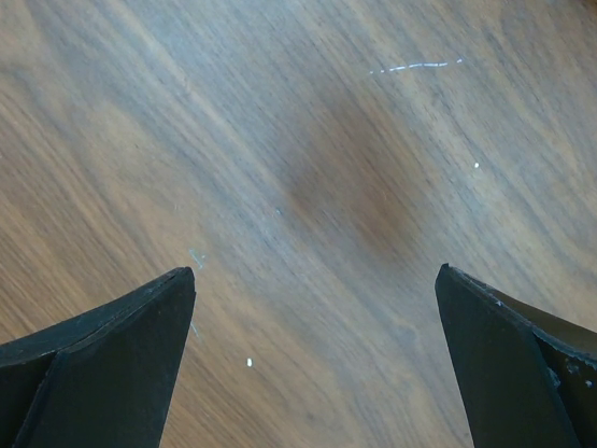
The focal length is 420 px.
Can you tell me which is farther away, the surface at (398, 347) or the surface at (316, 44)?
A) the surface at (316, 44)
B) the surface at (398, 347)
B
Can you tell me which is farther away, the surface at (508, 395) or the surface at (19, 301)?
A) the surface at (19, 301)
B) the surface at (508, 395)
A
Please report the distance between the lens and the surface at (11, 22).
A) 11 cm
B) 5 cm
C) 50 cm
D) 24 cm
D
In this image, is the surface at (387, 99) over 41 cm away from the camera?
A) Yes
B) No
B
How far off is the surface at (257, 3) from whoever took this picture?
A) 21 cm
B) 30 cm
A
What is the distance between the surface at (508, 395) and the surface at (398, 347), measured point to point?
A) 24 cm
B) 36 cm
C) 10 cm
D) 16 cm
D
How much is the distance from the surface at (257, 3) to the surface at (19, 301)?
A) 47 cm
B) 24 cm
B
